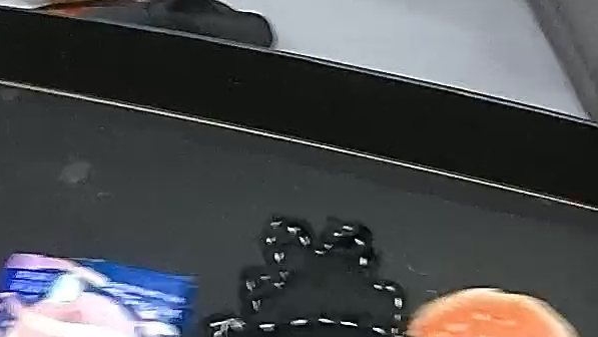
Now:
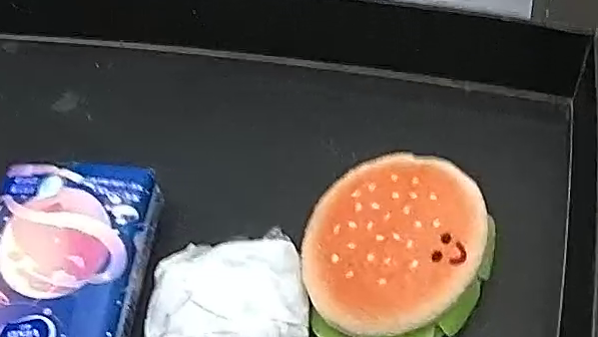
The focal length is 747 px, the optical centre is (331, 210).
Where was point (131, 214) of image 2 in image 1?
[168, 333]
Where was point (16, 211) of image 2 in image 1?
[22, 315]
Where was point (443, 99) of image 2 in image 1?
[515, 209]
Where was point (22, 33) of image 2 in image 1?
[21, 81]
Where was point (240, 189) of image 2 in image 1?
hidden
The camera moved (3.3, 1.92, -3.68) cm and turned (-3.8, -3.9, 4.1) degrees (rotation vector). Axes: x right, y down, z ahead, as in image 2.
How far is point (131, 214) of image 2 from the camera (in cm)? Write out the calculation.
Same point in image 1: (168, 333)
Lens distortion: small
With the camera's turn undone = (168, 333) rotated by (3.8, 3.9, -4.1) degrees = (229, 291)
Disparity in x = 229 - 131 = 98 px
Pixels from centre = 229 - 331 = -102 px
Depth = (focal length * move right - pixels from centre * move ahead) / disparity = (747 * 3.3 - (-102) * (-3.68)) / 98 = (2465.1 - 375.36) / 98 = 2089.74 / 98 = 21.3 cm
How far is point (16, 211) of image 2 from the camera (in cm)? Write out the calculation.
Same point in image 1: (22, 315)
Lens distortion: too large to triangulate
Depth ≈ 22.0 cm
